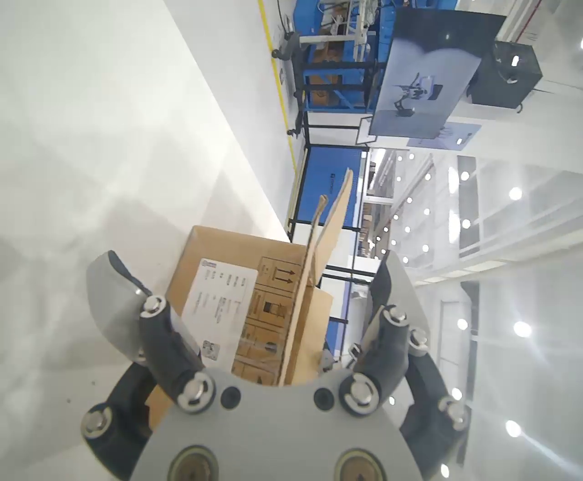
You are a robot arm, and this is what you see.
What's the depth to the point at (406, 297), in meters? Leave out the unit.
=> 0.09
Tell me the distance from the viewpoint to the point at (235, 117). Measure in meters. Leave out the unit.
=> 1.53
Checking: how far is the point at (171, 27) from my camera right now, in meters? Leave out the unit.
=> 0.20
Where along the depth axis is the point at (389, 112), counting from the camera, in meters? Leave out the unit.
=> 2.40
Which object, the point at (442, 269) or the point at (257, 351), has more distance to the camera?
=> point at (442, 269)
